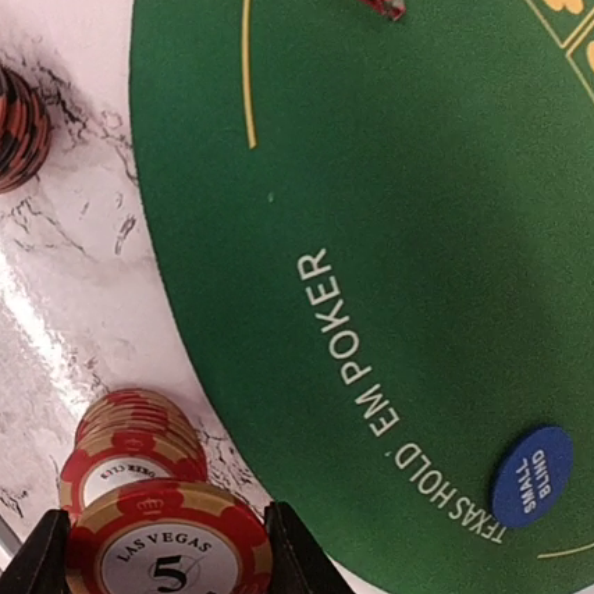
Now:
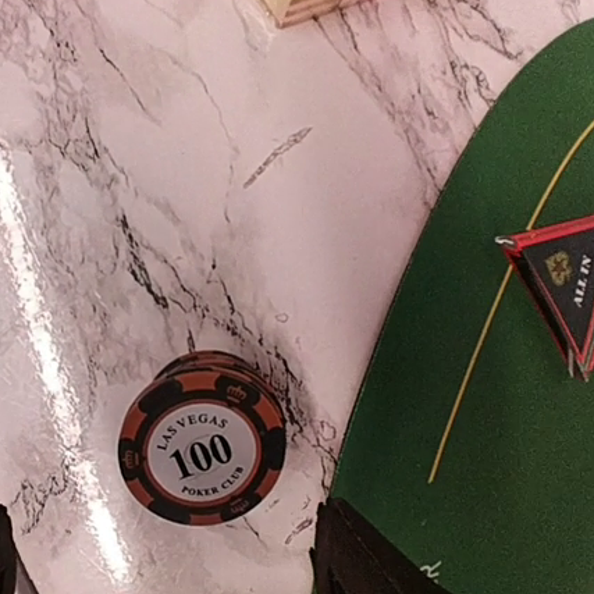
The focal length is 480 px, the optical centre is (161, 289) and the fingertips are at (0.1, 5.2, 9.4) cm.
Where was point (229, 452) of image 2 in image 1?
out of view
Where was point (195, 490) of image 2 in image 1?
out of view
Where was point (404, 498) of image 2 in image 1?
[232, 173]
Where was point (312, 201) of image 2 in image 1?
out of view
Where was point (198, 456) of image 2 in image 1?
out of view
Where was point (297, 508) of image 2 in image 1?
[111, 208]
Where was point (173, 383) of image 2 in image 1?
out of view
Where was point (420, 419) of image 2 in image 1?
[207, 82]
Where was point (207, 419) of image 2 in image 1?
out of view
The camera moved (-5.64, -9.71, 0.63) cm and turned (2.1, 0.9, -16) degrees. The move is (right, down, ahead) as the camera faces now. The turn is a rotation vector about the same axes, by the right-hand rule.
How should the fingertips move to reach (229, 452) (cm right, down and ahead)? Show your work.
Match in image 1: out of view, so can't triangulate
Estimated depth ≈ 10.6 cm
Right of the camera ≈ 1.6 cm
Down from the camera ≈ 3.8 cm
From the fingertips = (right, down, depth) - fingertips = (1.6, 3.8, 10.6) - (0.1, 5.2, 9.4) = (1.5, -1.4, 1.2) cm
Between the fingers? no
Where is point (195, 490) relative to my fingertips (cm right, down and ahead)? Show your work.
Match in image 1: out of view, so can't triangulate
Estimated depth ≈ 10.7 cm
Right of the camera ≈ 0.8 cm
Down from the camera ≈ 4.8 cm
From the fingertips = (right, down, depth) - fingertips = (0.8, 4.8, 10.7) - (0.1, 5.2, 9.4) = (0.7, -0.4, 1.3) cm
Between the fingers? maybe
